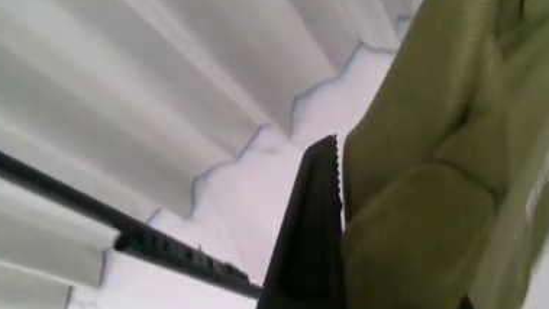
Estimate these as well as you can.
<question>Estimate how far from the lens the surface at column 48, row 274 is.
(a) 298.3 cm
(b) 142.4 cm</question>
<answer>(b)</answer>
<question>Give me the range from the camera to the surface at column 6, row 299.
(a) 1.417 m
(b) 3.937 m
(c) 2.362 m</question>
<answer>(a)</answer>
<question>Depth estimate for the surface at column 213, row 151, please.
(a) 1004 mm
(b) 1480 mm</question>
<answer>(b)</answer>
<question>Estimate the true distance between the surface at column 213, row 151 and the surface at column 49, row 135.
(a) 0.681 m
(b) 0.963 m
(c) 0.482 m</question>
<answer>(c)</answer>
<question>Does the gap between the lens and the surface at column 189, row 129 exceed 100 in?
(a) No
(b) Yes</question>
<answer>(a)</answer>
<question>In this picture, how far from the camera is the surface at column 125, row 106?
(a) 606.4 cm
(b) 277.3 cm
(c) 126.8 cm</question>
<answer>(c)</answer>
